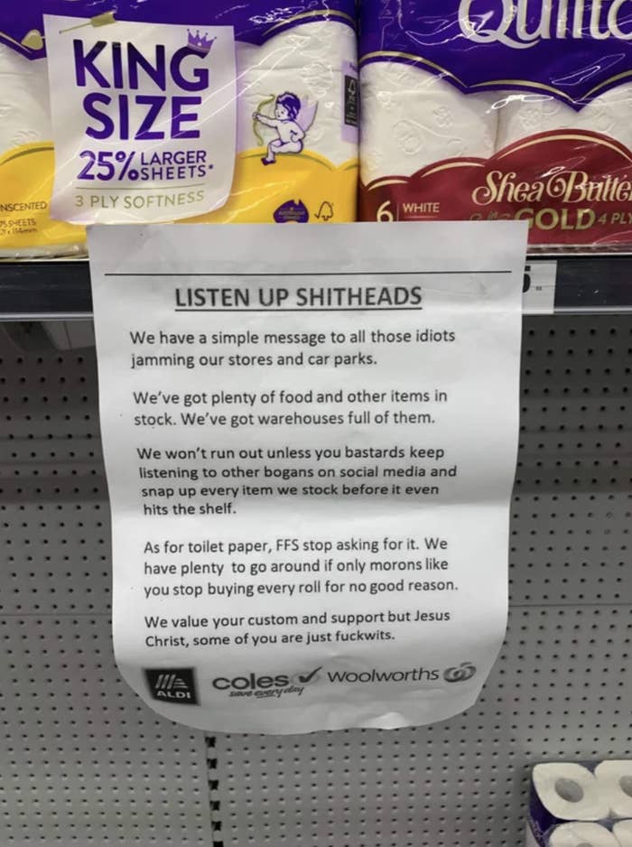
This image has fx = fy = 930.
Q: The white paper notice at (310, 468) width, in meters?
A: Around 0.214 m across.
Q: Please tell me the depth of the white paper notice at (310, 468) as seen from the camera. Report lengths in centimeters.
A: Roughly 49.2 cm from the viewpoint.
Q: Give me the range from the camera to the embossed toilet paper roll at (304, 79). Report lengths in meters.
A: 0.467 m or so.
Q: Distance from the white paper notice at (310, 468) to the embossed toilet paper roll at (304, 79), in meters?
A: About 0.199 m.
